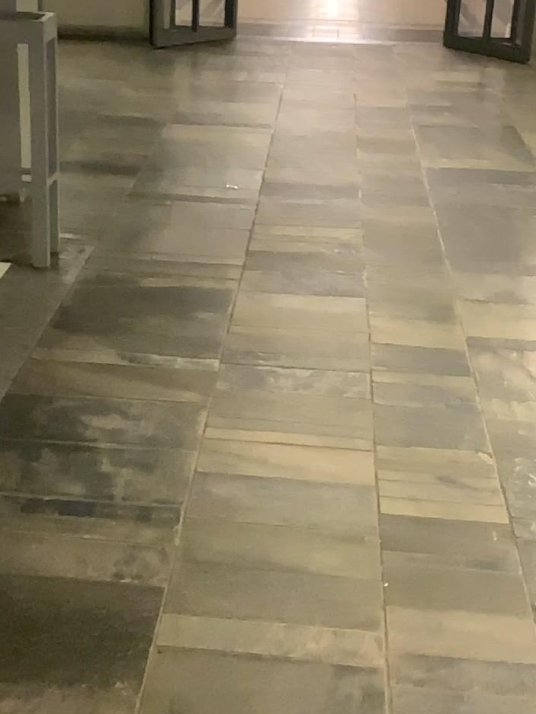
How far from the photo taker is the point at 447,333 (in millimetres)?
3984

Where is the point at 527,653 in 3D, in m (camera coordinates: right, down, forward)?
(0.51, 0.58, 2.47)

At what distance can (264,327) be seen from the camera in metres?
3.96

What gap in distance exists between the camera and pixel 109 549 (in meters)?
2.73

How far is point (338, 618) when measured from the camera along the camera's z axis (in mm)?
2548

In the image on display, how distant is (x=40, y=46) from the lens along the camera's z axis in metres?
4.34

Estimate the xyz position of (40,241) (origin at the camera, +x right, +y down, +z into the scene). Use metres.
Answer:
(-0.83, -0.42, 4.41)

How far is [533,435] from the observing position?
11.0ft

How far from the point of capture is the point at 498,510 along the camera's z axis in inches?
117

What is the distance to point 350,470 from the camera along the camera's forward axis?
10.3 feet

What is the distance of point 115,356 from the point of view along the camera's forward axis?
3714 mm
